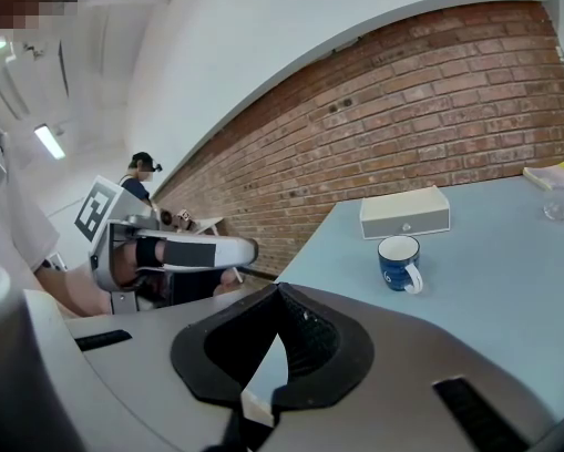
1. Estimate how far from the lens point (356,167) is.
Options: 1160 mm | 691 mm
691 mm
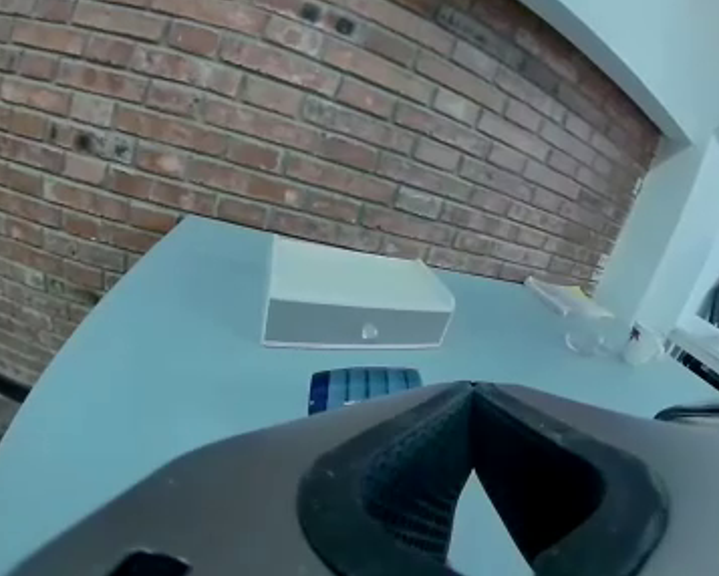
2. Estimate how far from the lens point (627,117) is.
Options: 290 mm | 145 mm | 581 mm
581 mm
